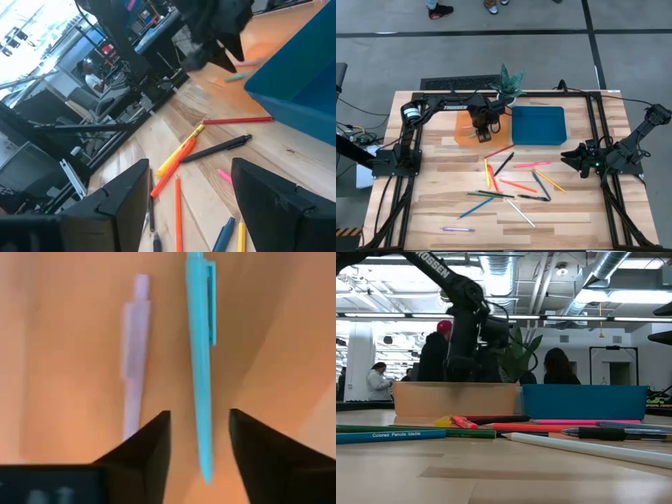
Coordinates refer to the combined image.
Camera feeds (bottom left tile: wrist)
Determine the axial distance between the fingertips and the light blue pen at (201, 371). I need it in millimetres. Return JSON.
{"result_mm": 18}
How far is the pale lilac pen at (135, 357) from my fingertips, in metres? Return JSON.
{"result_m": 0.046}
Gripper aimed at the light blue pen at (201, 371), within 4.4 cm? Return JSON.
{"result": true}
